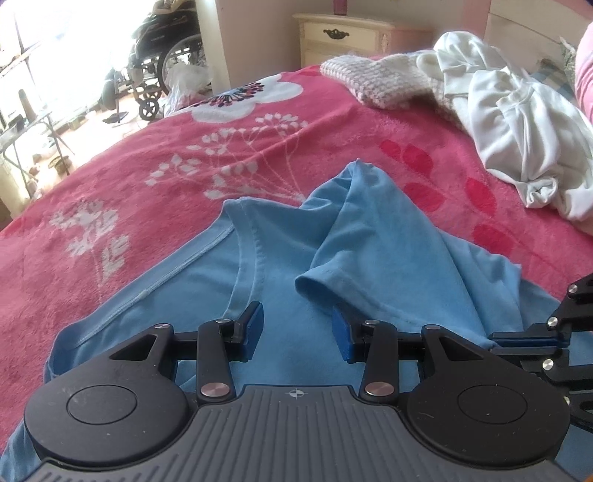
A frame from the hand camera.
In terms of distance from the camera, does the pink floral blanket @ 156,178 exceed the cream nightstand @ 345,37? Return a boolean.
False
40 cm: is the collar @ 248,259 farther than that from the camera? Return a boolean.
False
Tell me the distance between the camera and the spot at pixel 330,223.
Approximately 22.0 cm.
